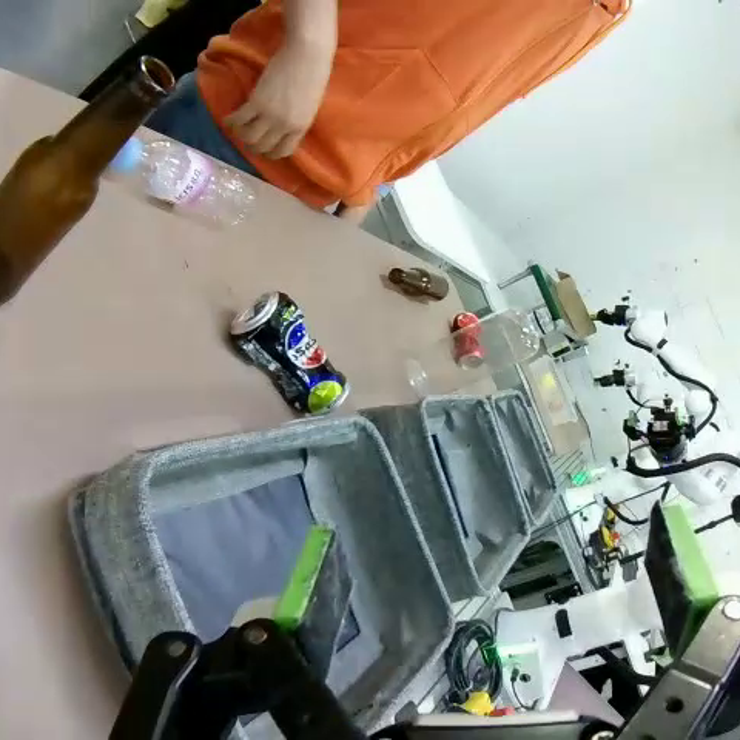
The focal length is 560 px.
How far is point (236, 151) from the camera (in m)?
0.661
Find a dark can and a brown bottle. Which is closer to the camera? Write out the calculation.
Dark can: pixel (269, 335), depth ≈ 50.9 cm
Brown bottle: pixel (50, 188), depth ≈ 23.7 cm
Depths: 23.7 < 50.9
Closer: brown bottle
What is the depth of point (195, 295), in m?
0.490
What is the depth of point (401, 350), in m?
0.868
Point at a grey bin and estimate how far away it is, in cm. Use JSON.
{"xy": [477, 470], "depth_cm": 82.8}
